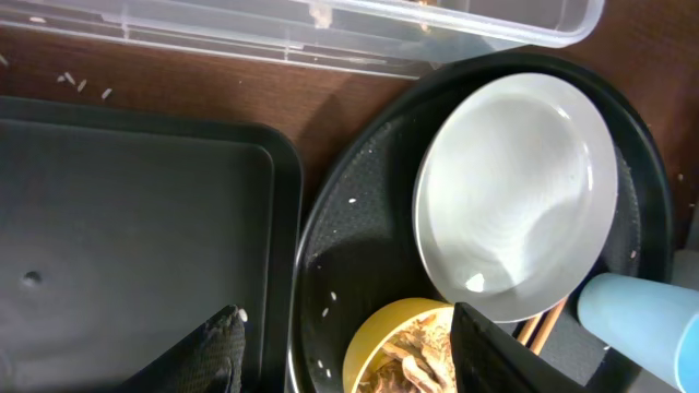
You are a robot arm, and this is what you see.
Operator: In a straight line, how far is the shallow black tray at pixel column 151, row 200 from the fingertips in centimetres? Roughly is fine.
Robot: 17 cm
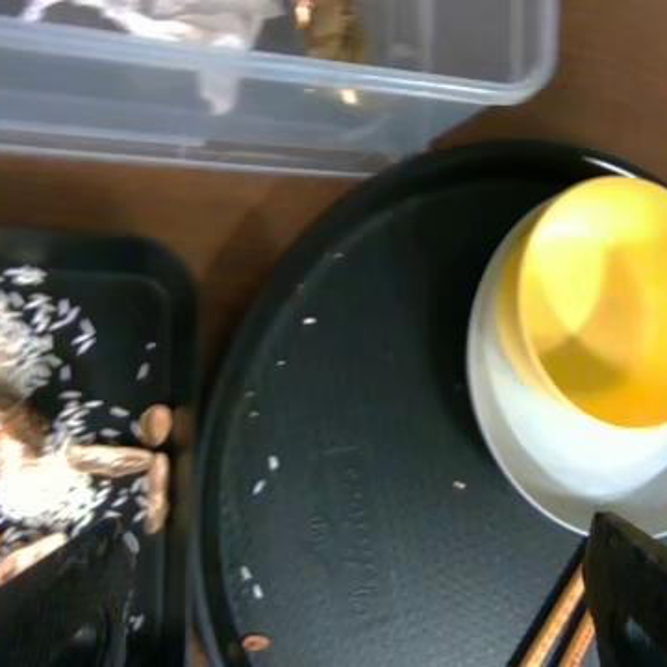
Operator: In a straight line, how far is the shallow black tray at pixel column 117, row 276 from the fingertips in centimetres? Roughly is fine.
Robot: 21 cm
